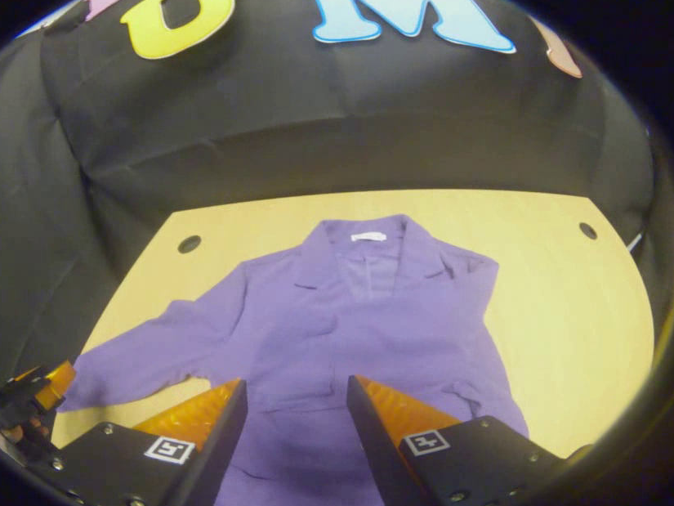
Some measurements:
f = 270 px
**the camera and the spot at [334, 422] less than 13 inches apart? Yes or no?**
yes

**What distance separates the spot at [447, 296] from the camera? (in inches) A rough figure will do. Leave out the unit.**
12

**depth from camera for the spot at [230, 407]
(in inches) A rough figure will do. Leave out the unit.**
4

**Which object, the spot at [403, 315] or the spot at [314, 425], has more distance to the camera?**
spot at [403, 315]

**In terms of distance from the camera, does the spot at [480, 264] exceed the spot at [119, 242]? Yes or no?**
no

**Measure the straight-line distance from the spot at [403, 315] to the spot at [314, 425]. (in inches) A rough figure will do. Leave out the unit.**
7

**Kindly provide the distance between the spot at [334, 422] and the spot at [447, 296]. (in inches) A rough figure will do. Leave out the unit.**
8

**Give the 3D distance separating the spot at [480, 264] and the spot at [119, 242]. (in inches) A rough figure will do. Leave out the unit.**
40

